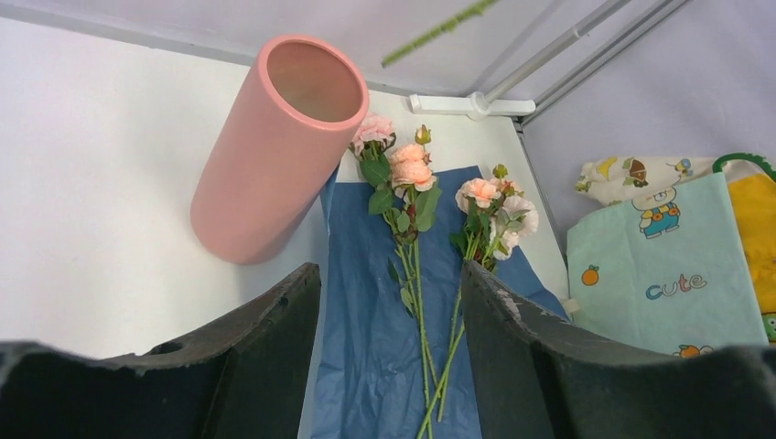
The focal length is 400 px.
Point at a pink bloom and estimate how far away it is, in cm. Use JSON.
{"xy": [478, 189], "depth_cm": 69.6}
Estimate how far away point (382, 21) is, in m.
0.624
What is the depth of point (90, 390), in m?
0.041
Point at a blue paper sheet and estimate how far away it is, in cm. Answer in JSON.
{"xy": [370, 406], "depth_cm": 47.6}
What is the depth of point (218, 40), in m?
0.588
